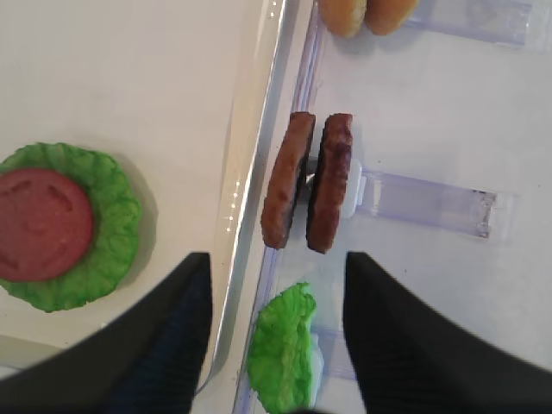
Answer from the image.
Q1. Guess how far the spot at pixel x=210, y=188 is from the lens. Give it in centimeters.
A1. 32.5 cm

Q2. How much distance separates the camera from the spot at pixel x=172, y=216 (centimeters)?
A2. 32.5 cm

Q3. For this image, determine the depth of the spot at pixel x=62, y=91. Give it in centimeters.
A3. 32.7 cm

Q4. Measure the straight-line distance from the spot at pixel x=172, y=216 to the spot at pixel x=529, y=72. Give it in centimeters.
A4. 29.1 cm

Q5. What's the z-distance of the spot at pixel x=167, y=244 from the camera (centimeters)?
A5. 32.5 cm

